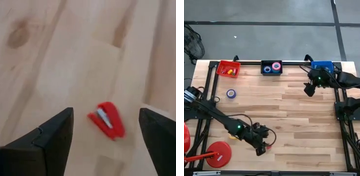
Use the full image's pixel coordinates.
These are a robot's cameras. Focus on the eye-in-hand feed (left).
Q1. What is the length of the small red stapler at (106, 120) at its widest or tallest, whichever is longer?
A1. 39 mm.

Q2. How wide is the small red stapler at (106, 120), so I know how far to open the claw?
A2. 24 mm.

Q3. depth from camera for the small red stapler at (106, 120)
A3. 163 mm.

